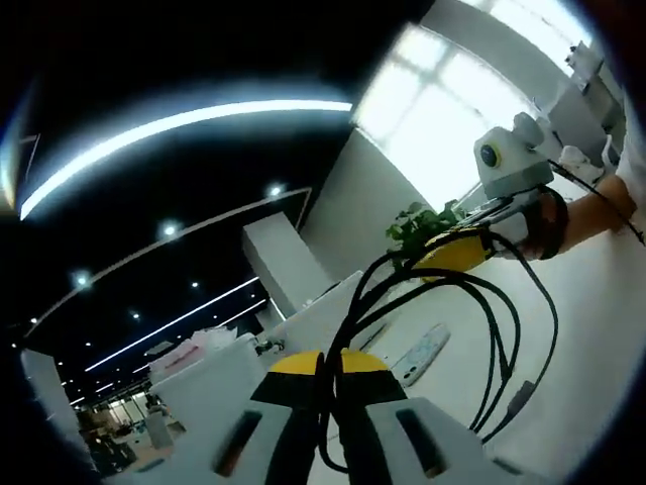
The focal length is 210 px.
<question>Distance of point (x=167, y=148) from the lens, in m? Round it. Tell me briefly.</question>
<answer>The camera sees point (x=167, y=148) at a depth of 1.5 metres.</answer>
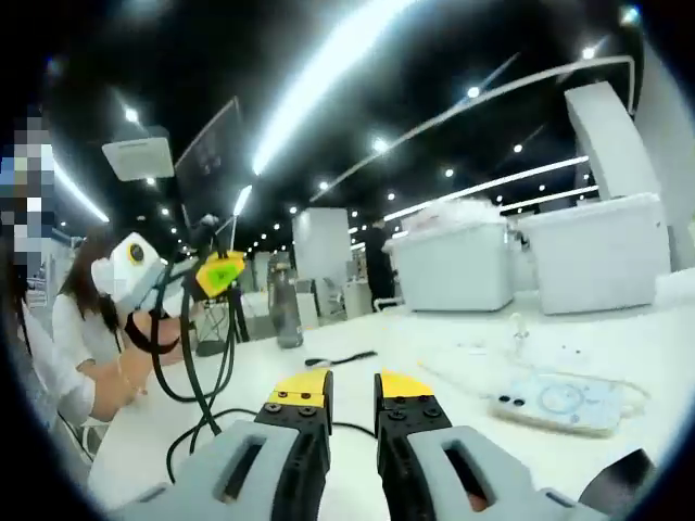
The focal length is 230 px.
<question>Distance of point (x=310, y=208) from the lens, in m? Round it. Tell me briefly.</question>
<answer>The camera sees point (x=310, y=208) at a depth of 5.2 metres.</answer>
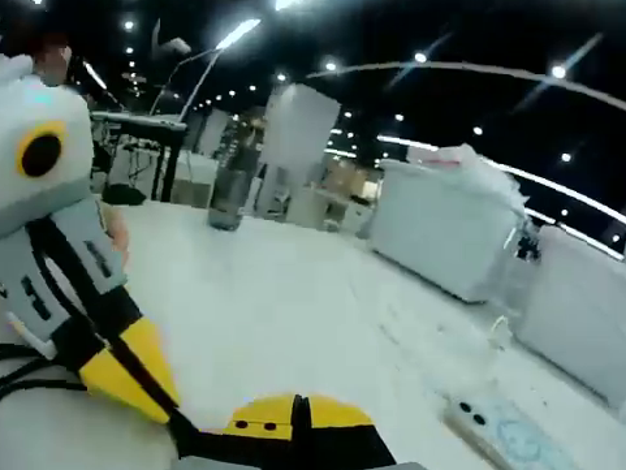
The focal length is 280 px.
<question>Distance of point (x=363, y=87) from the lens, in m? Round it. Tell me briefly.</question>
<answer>The camera sees point (x=363, y=87) at a depth of 4.3 metres.</answer>
